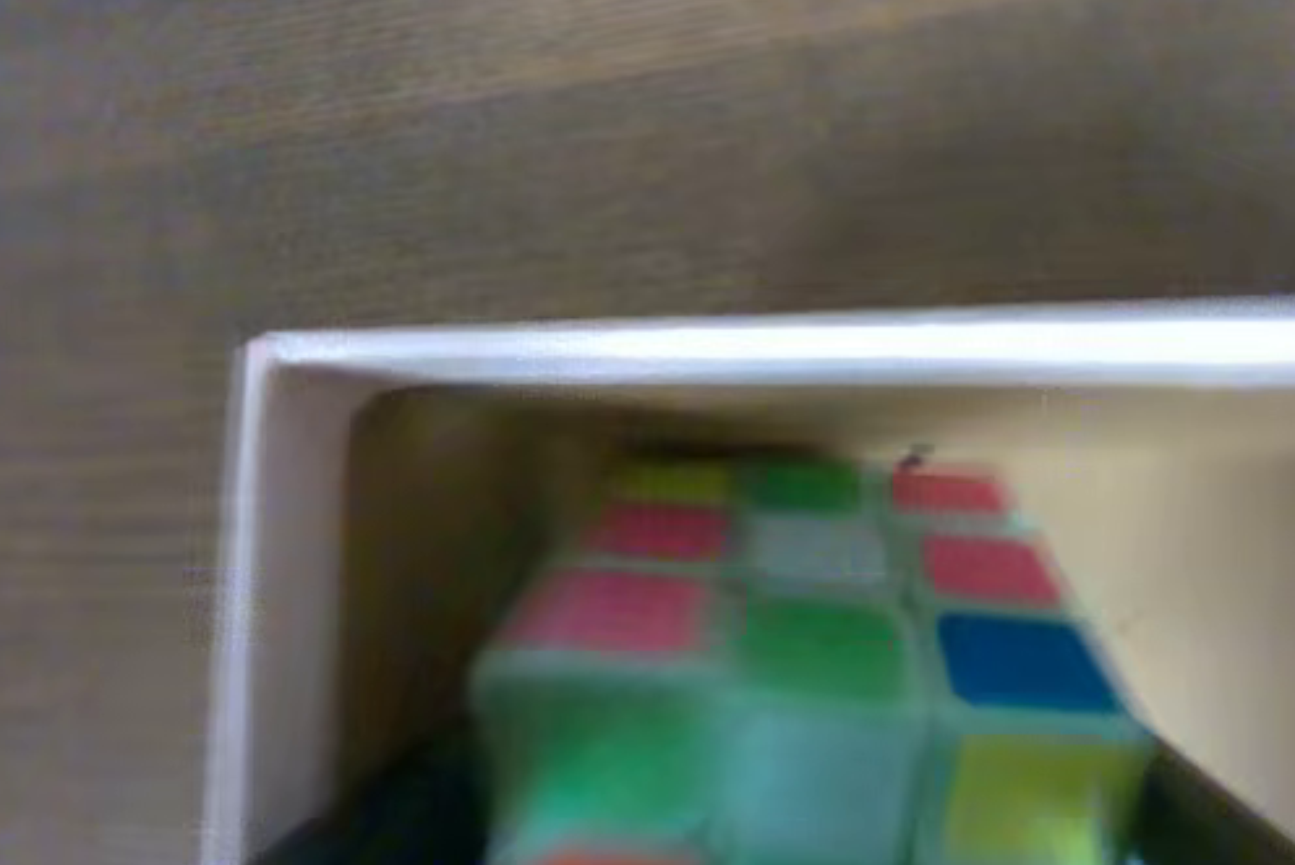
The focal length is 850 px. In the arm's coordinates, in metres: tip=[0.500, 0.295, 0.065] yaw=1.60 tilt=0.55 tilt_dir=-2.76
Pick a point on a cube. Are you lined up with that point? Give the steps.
Cube: pixel (828, 725)
Where the gripper would land: (758, 760)
Gap right in the picture: about 0.011 m
Gap up in the picture: about 0.011 m
Picture right, in the arm's axes = (cos(yaw), sin(yaw)) = (cos(1.60), sin(1.60)) = (-0.029, 1.000)
Picture up, in the arm's axes = (-sin(yaw), cos(yaw)) = (-1.000, -0.029)
Move = gap right * picture right + gap up * picture up = 0.011 * (-0.029, 1.000) + 0.011 * (-1.000, -0.029) = (-0.011, 0.011) m
Goal = tip + move = (0.500, 0.295) + (-0.011, 0.011) = (0.489, 0.306) m
Distance to move = sqrt((-0.011)^2 + 0.011^2) = 0.016 m
Lined up (within 0.02 m)? 0.016 < 0.02, so yes
